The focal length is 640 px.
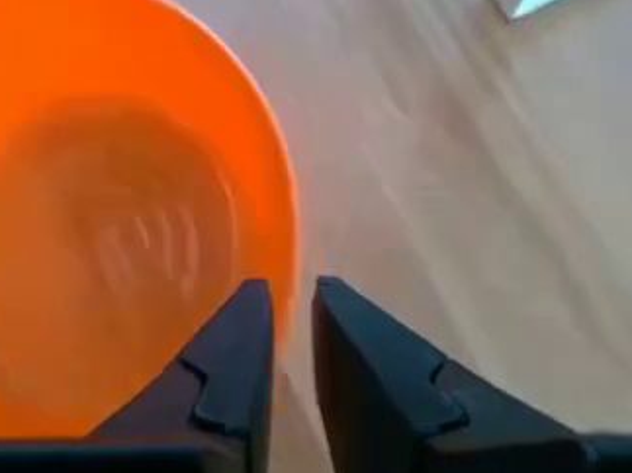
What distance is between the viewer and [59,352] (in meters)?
0.163

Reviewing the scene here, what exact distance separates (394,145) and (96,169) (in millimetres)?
80

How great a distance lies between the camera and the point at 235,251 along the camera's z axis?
16.3 cm

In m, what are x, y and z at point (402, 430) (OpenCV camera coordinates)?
(0.008, 0.020, 0.068)

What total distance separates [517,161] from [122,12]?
105 mm

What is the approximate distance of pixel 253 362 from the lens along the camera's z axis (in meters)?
0.075

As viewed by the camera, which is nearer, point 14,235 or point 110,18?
point 110,18

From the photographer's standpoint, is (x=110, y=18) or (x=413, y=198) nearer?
(x=110, y=18)

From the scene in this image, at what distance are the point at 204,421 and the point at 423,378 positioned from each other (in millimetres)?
26

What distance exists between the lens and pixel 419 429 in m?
0.064

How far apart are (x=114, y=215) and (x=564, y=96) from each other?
0.398 ft

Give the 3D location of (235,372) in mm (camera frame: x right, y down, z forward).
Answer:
(-9, 15, 72)

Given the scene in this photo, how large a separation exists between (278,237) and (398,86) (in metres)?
0.055

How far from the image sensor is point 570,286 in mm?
166

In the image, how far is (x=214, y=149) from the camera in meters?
0.163

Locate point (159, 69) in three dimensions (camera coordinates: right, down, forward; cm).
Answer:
(-3.9, -4.1, 15.2)

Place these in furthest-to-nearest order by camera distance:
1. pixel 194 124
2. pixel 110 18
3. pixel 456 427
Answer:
pixel 194 124
pixel 110 18
pixel 456 427

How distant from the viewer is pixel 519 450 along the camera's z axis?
48 millimetres

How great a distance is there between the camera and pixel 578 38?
0.171 metres

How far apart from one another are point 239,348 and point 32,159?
0.117 metres

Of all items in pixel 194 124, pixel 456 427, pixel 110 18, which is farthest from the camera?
pixel 194 124

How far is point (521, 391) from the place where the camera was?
0.165 metres

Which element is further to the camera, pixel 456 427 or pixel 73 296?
pixel 73 296
